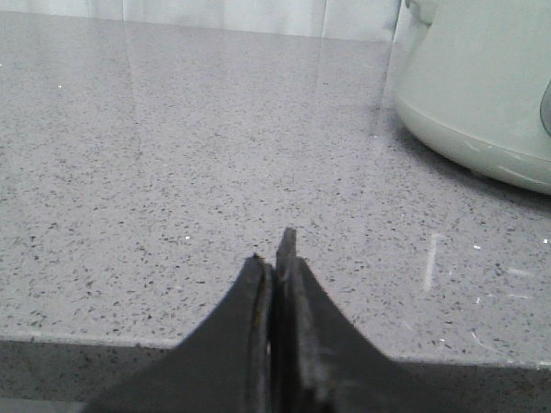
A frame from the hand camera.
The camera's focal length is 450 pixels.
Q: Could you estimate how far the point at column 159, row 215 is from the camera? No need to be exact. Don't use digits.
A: ten inches
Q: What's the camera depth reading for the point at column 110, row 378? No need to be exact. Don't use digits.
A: seven inches
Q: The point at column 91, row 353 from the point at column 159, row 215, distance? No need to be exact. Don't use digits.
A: four inches
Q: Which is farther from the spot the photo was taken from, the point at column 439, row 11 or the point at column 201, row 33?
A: the point at column 201, row 33
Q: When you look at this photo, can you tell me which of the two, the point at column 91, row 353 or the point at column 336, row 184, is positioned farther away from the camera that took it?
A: the point at column 336, row 184
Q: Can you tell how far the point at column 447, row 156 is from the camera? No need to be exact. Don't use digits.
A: thirteen inches
